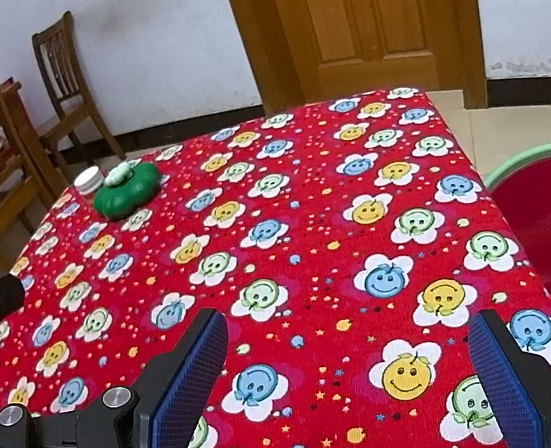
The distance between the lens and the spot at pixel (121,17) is 1707 millimetres.
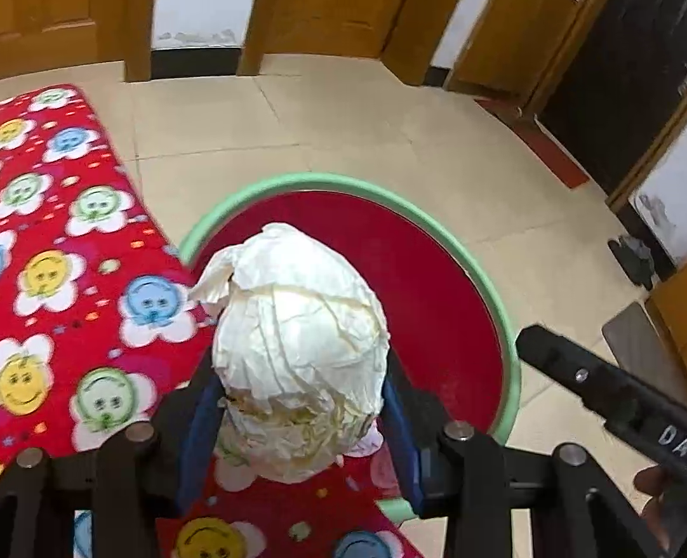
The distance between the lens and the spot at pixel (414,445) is 80 millimetres.
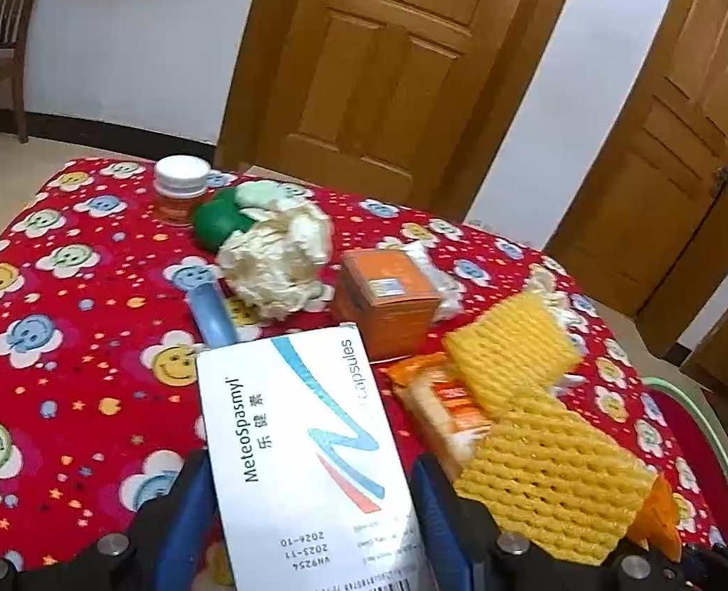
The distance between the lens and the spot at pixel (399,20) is 1400 millimetres.
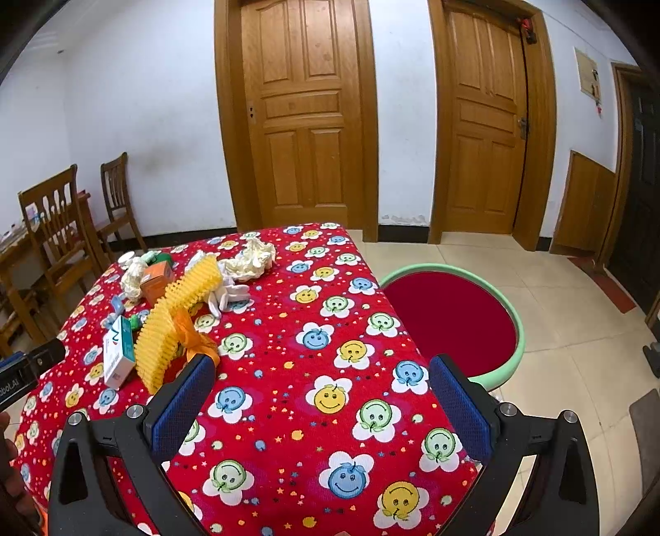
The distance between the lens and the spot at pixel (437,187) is 1404 millimetres.
